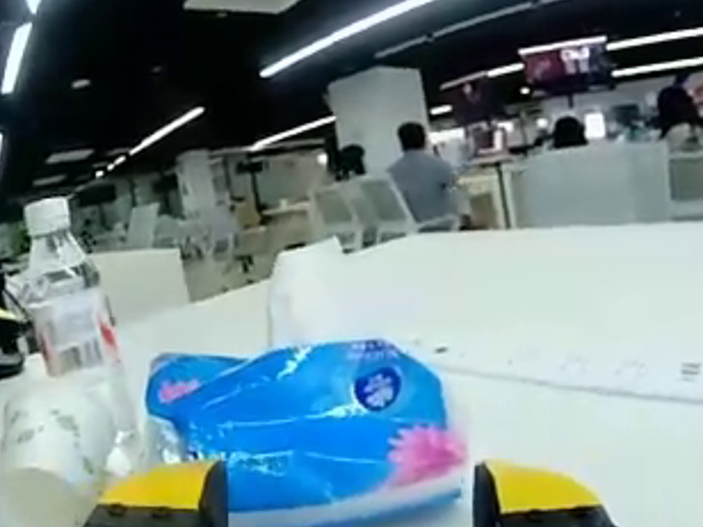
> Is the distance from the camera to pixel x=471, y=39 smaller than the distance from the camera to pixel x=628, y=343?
No.
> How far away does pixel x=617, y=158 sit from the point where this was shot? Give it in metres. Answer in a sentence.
Looking through the camera, pixel x=617, y=158 is about 1.31m away.
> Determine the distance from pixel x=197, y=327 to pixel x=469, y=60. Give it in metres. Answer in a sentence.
The vector from pixel x=197, y=327 to pixel x=469, y=60 has a length of 5.28m.
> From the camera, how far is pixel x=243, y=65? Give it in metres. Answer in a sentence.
Pixel x=243, y=65 has a depth from the camera of 4.95m.
